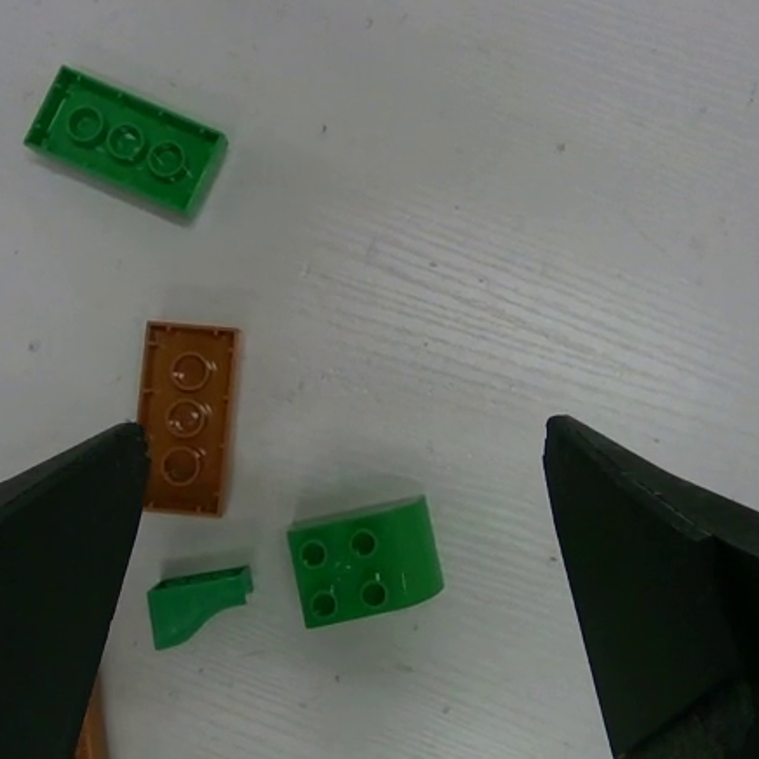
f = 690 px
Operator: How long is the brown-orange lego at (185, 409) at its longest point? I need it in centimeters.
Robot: Approx. 6.3 cm.
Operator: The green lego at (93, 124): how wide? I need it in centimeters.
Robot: Approx. 3.0 cm.
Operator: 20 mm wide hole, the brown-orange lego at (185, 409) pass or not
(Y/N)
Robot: N.
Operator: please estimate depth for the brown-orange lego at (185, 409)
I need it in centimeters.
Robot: Approx. 23.4 cm.
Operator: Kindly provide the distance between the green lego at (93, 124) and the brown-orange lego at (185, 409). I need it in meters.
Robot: Approx. 0.107 m.
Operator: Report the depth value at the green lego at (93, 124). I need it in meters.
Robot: Approx. 0.244 m.
